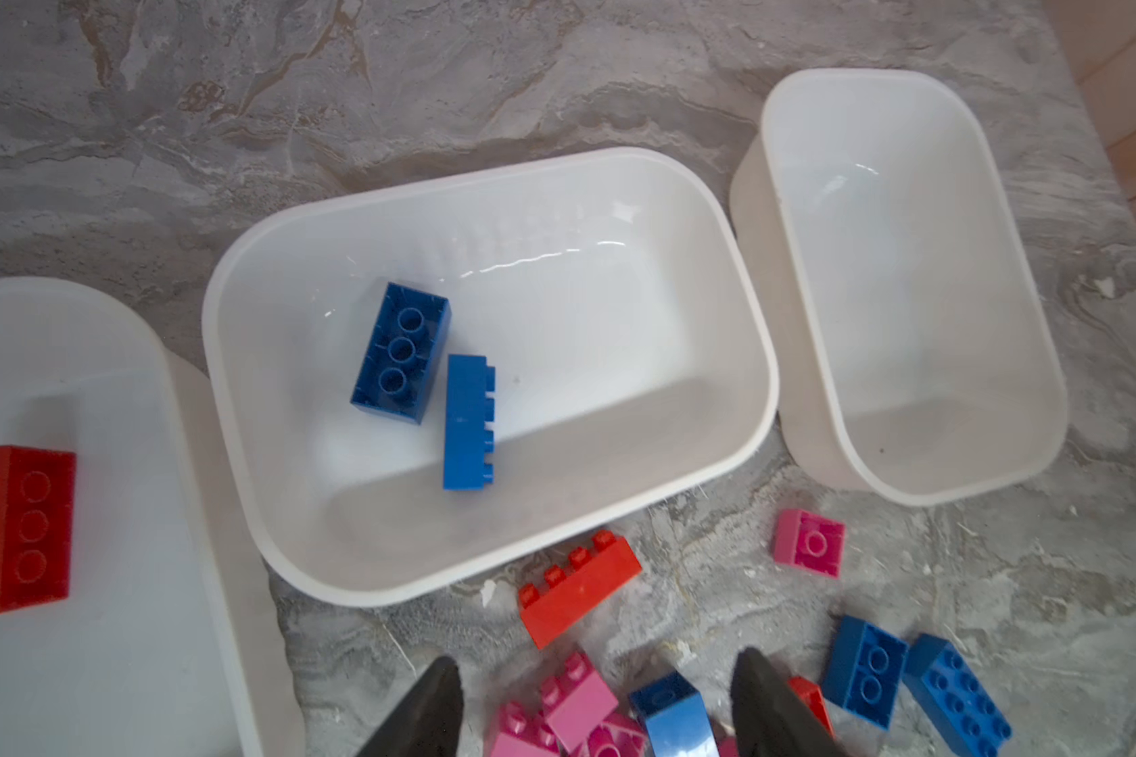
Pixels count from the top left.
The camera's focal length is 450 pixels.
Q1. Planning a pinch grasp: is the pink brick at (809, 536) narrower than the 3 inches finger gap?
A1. Yep

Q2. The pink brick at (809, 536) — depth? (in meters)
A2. 0.268 meters

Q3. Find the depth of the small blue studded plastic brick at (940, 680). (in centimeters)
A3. 27.3 centimeters

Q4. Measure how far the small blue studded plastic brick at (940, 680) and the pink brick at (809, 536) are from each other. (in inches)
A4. 4.6 inches

